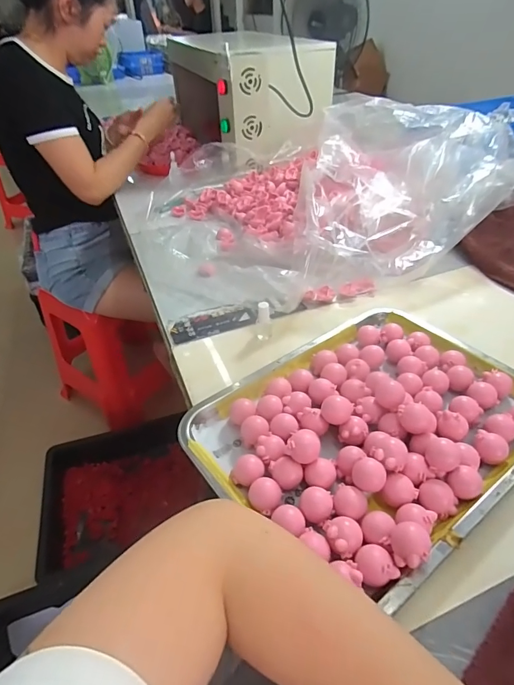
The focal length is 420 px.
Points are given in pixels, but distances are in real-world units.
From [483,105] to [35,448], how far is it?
5.955 ft

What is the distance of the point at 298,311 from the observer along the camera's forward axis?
0.624 meters

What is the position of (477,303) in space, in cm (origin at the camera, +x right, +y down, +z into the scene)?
(33.1, -5.8, 62.3)

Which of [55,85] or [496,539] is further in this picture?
[55,85]

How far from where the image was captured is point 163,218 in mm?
905

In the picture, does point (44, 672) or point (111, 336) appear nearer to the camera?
point (44, 672)

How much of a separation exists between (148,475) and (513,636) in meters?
1.109

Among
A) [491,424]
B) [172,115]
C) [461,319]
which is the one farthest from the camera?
[172,115]

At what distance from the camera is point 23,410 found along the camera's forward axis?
1.528 m

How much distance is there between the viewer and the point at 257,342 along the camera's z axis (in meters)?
0.574

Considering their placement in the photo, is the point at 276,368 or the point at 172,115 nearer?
the point at 276,368

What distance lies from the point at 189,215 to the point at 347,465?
694 mm

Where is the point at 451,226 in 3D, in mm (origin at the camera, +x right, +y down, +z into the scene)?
(304, -182, 648)

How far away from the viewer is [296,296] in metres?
0.613

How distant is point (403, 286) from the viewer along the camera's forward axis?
656mm

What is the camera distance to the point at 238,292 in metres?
0.660

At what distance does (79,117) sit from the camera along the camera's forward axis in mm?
1001

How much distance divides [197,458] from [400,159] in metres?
0.630

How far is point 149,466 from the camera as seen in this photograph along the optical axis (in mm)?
1277

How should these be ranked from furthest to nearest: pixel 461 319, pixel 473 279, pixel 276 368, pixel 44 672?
pixel 473 279 > pixel 461 319 > pixel 276 368 > pixel 44 672

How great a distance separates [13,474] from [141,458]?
48.5 centimetres

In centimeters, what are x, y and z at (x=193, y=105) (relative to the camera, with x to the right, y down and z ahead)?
(-22.0, -82.5, 144.8)

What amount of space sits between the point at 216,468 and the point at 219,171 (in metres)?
0.785
